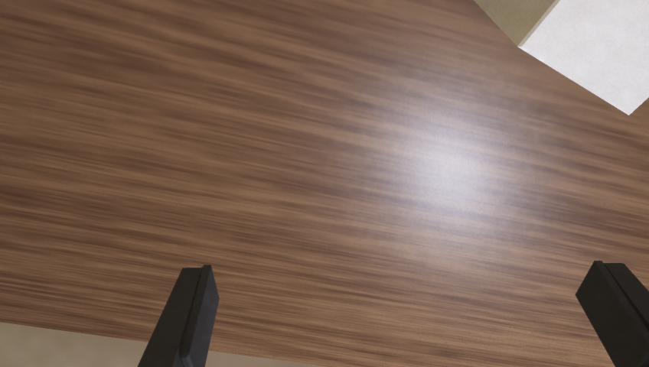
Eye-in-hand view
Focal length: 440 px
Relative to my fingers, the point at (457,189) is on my right.
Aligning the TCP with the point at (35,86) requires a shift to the left.
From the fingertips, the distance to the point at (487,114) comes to 0.126 m.
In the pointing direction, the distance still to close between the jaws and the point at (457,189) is 0.109 m.
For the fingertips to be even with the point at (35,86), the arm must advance 0.112 m.
